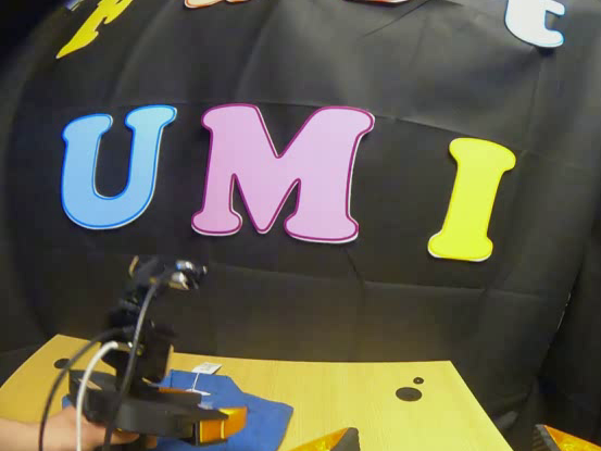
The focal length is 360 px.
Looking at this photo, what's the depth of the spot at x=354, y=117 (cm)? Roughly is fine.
The spot at x=354, y=117 sits about 66 cm away.
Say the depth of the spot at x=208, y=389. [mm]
612 mm or so.
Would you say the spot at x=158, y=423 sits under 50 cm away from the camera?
Yes.
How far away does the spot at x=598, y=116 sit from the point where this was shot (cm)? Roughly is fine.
About 59 cm from the camera.
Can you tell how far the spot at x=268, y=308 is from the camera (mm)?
About 743 mm.
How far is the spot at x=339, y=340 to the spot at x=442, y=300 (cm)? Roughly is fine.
My estimate is 26 cm.
